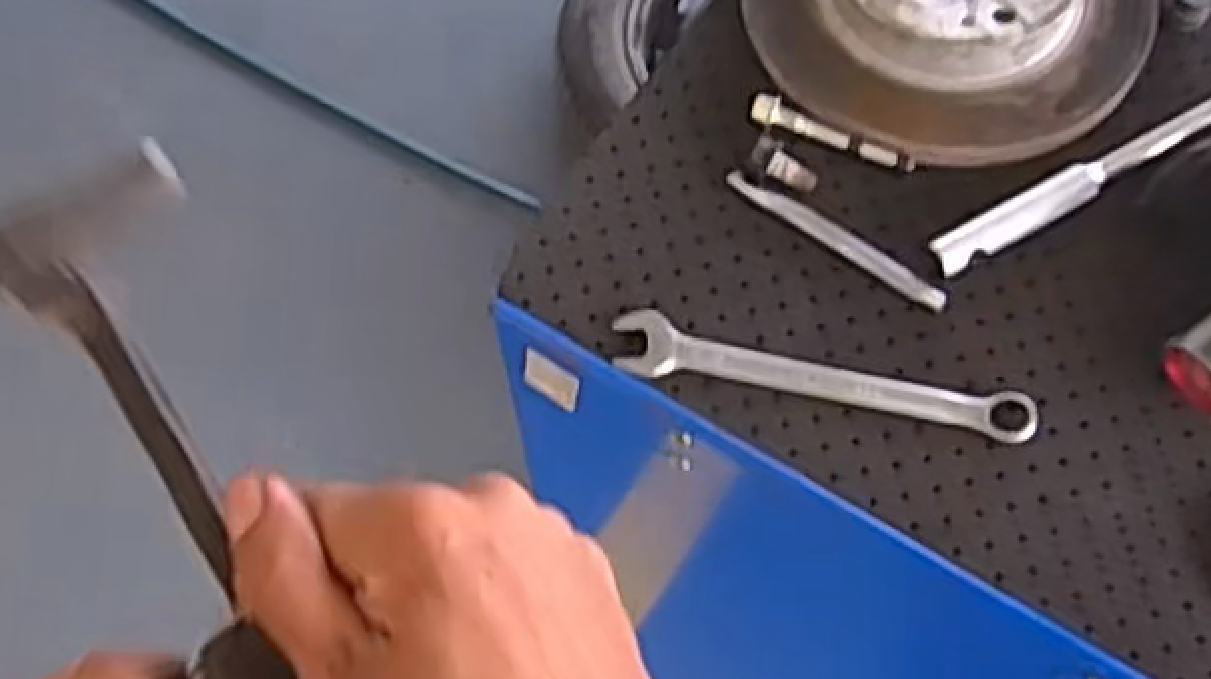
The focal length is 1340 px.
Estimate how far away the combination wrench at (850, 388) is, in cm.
65.1
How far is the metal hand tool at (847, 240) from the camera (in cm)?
68.3
